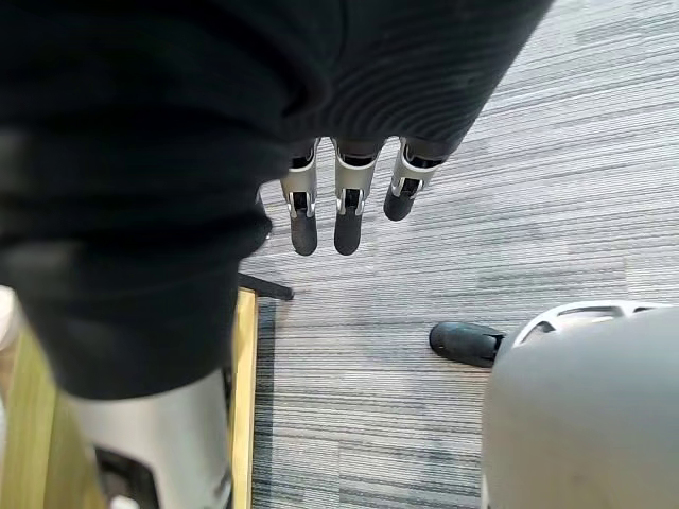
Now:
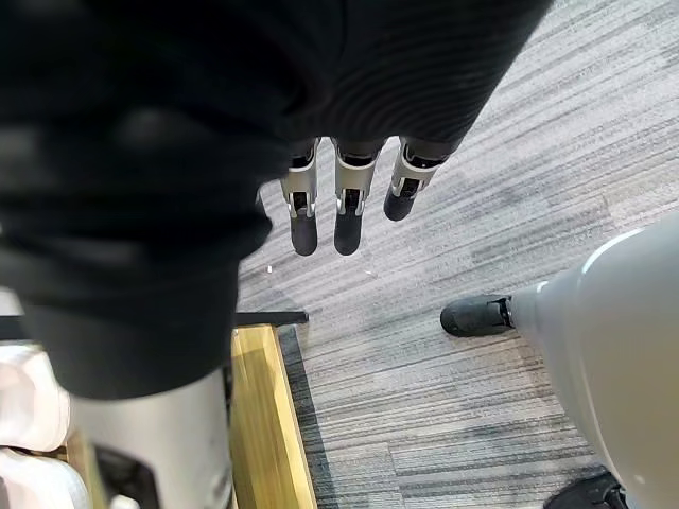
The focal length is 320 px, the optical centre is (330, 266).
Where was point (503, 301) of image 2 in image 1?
[500, 338]
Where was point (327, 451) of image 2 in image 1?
[274, 435]
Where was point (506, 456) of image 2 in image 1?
[455, 485]
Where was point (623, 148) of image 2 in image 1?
[656, 218]
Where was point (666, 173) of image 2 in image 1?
out of view
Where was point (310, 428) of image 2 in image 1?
[263, 409]
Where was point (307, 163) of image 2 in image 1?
on the gripper
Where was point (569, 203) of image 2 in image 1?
[589, 255]
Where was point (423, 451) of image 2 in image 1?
[373, 460]
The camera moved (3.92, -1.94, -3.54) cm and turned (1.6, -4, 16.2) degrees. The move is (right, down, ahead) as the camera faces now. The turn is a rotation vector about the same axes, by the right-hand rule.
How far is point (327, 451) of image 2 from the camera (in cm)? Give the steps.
Match in image 1: (274, 435)
Lens distortion: small
Corrected for the turn = (274, 435) rotated by (-1.6, 4, -16.2) degrees = (347, 452)
Shift in x = 347 − 327 = 20 px
Pixels from centre = 347 − 330 = 17 px
Depth = (focal length × move right − pixels from centre × move ahead) / shift = (320 × 3.92 − 17 × (-3.54)) / 20 = (1254.4 − (-60.18)) / 20 = 1314.58 / 20 = 65.7 cm
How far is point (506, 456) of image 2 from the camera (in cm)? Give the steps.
Match in image 1: (455, 485)
Lens distortion: small
Corrected for the turn = (455, 485) rotated by (-1.6, 4, -16.2) degrees = (545, 457)
Shift in x = 545 − 506 = 39 px
Pixels from centre = 545 − 330 = 215 px
Depth = (focal length × move right − pixels from centre × move ahead) / shift = (320 × 3.92 − 215 × (-3.54)) / 39 = (1254.4 − (-761.1)) / 39 = 2015.5 / 39 = 51.7 cm
